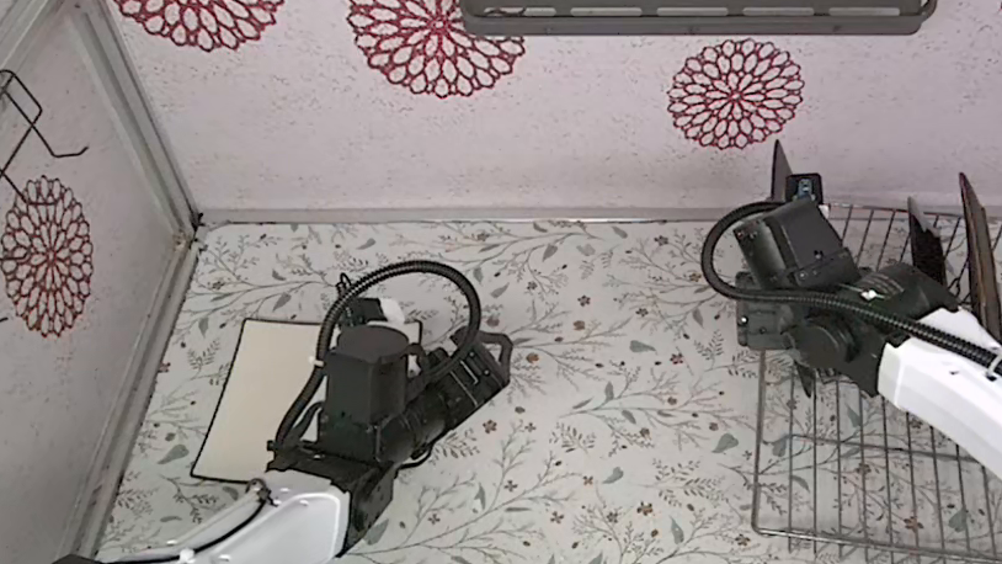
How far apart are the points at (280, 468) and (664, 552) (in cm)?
43.7
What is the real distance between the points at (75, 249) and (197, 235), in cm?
22.4
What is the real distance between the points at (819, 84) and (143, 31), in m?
0.805
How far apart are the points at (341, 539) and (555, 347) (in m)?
0.487
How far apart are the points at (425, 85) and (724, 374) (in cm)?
50.6
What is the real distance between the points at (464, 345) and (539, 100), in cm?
44.0
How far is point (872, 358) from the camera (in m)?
0.590
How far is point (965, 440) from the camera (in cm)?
55.7
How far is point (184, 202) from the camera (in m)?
1.234
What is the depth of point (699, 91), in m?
1.142
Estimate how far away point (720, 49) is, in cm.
109.7
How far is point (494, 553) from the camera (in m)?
0.937
